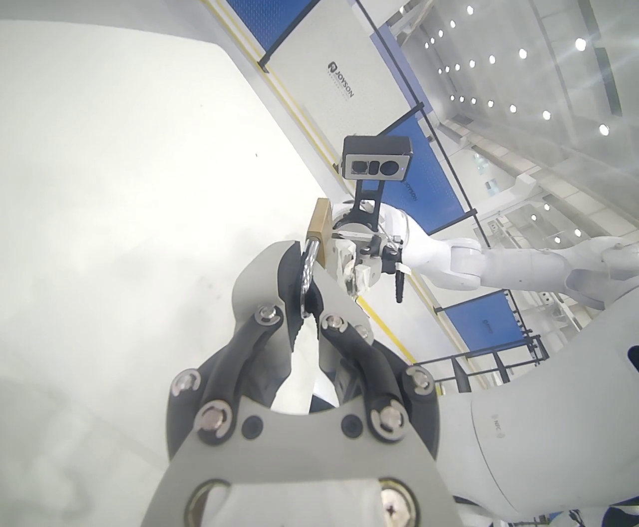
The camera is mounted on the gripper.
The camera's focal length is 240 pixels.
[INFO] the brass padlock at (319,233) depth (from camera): 5.3 inches.
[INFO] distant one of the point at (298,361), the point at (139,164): The point at (298,361).
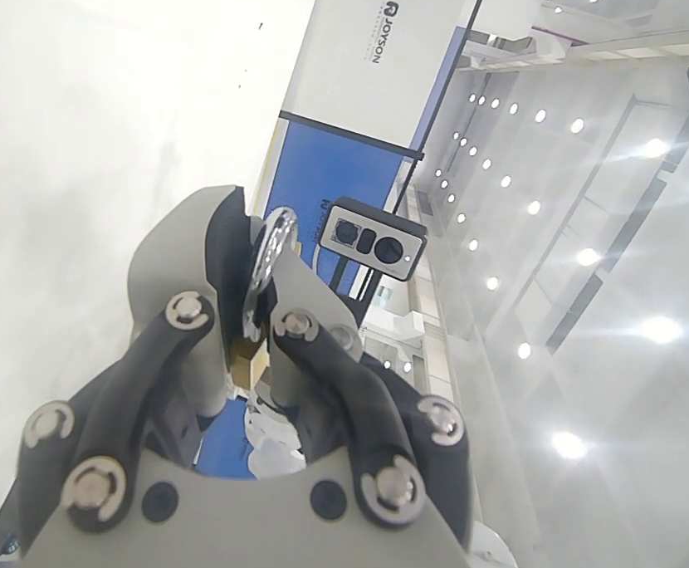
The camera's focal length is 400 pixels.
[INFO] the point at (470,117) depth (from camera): 278.0 inches.
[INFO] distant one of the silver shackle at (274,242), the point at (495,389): The point at (495,389).
